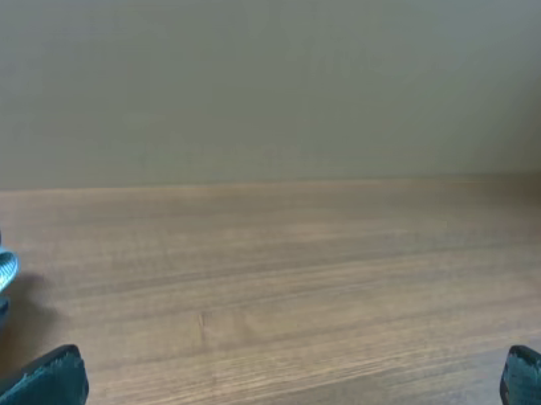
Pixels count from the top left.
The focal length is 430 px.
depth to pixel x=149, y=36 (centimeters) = 52.9
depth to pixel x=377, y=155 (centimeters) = 70.2
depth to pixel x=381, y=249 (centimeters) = 51.0
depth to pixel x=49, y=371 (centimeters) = 8.4
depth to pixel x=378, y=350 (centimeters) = 35.6
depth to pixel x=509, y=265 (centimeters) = 49.9
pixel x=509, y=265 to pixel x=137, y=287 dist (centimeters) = 42.3
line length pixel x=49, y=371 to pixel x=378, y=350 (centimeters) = 31.7
